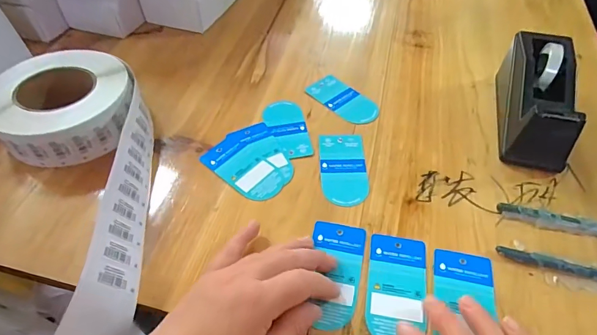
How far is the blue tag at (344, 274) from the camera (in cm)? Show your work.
Edge pixels: (341, 224), (325, 331)
True span ≈ 9.1 cm
Span in the image = sqrt((341 - 325)^2 + (331 - 224)^2) = 108 px
Focal length ≈ 390 px
Distance = focal length * true span / span in the image = 390 * 9.1 / 108 = 32.9 cm
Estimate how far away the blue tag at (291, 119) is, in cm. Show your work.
Edge pixels: (278, 101), (295, 158)
True span ≈ 6.8 cm
Span in the image = sqrt((295 - 278)^2 + (158 - 101)^2) = 59 px
Distance = focal length * true span / span in the image = 390 * 6.8 / 59 = 44.9 cm
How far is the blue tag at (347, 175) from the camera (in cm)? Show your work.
Edge pixels: (342, 134), (346, 207)
True span ≈ 7.5 cm
Span in the image = sqrt((346 - 342)^2 + (207 - 134)^2) = 73 px
Distance = focal length * true span / span in the image = 390 * 7.5 / 73 = 40.1 cm
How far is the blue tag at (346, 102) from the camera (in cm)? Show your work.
Edge pixels: (314, 82), (374, 120)
True span ≈ 8.6 cm
Span in the image = sqrt((374 - 314)^2 + (120 - 82)^2) = 71 px
Distance = focal length * true span / span in the image = 390 * 8.6 / 71 = 47.2 cm
